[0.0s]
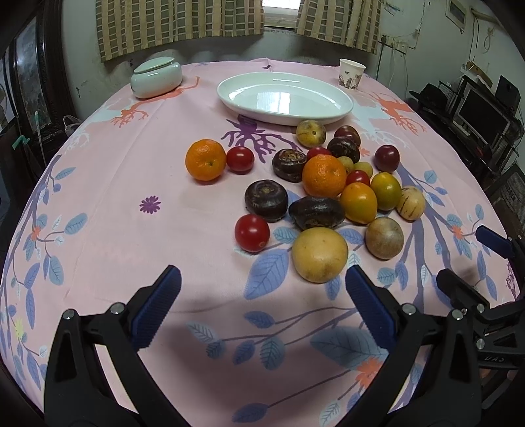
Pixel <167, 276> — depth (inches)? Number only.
3.6
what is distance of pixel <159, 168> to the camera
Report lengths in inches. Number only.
9.1
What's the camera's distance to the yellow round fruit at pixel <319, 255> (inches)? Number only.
5.5
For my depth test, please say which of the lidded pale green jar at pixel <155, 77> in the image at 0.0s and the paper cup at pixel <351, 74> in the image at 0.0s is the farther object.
paper cup
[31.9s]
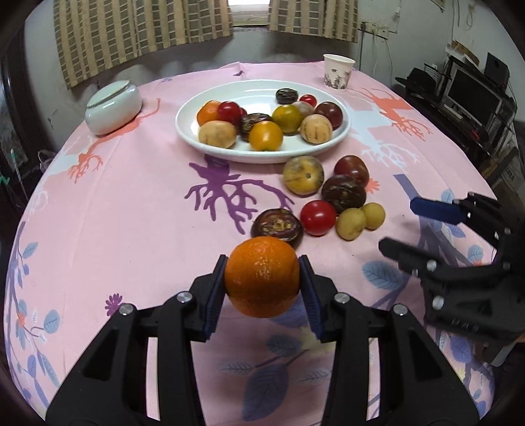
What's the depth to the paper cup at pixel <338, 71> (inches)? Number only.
13.3
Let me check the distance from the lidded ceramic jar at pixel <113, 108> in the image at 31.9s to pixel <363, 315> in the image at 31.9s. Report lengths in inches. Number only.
18.0
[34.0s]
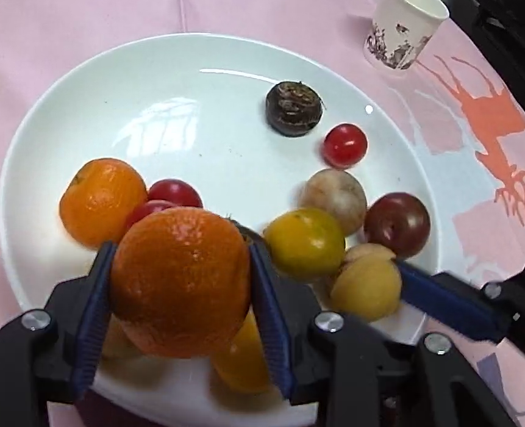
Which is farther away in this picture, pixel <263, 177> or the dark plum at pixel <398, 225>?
pixel <263, 177>
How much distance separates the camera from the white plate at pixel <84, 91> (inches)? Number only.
8.0
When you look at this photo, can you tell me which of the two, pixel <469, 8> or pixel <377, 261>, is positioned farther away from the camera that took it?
pixel <469, 8>
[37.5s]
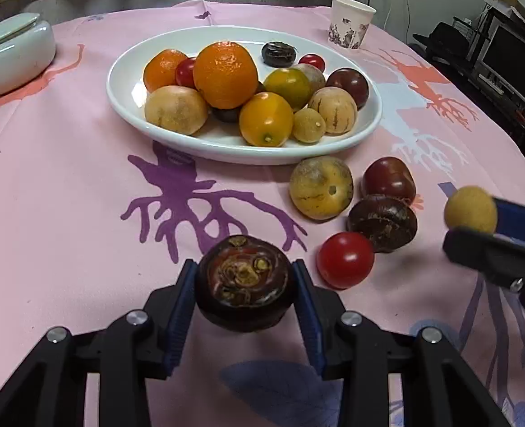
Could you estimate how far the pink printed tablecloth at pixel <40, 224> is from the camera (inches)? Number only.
5.3
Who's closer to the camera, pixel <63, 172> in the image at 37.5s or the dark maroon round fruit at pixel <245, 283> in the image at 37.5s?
dark maroon round fruit at pixel <245, 283> in the image at 37.5s
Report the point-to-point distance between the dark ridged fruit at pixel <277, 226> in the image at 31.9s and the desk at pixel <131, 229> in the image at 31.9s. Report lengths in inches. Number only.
5.8
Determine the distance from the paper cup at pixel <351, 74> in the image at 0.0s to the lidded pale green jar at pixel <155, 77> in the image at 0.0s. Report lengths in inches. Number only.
18.8
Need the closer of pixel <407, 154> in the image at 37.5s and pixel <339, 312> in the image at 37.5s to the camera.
pixel <339, 312> in the image at 37.5s
